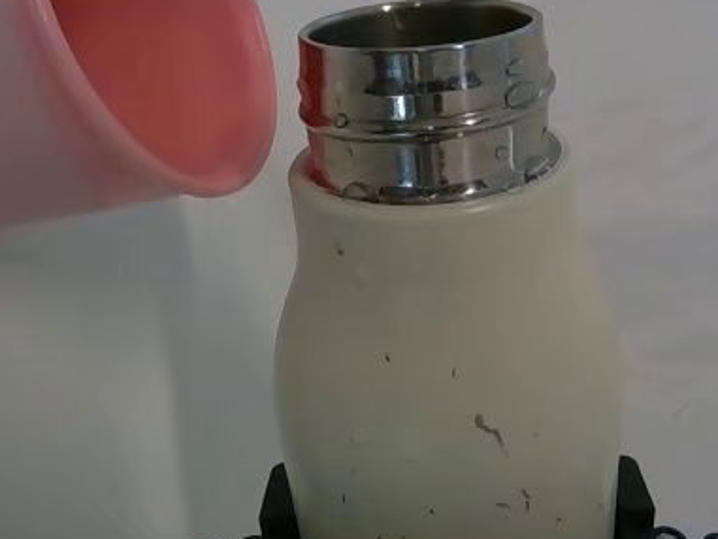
1. Does the gap between the lens and the spot at pixel (424, 347) exceed 6 centimetres? (yes/no)
yes
2. Estimate the camera's range to the spot at pixel (596, 129). Measure in centimetres. Round it. Spell it out.
forty-six centimetres
3. From the viewpoint of this shot, is the spot at pixel (208, 140) under 6.5 centimetres away? (yes/no)
no
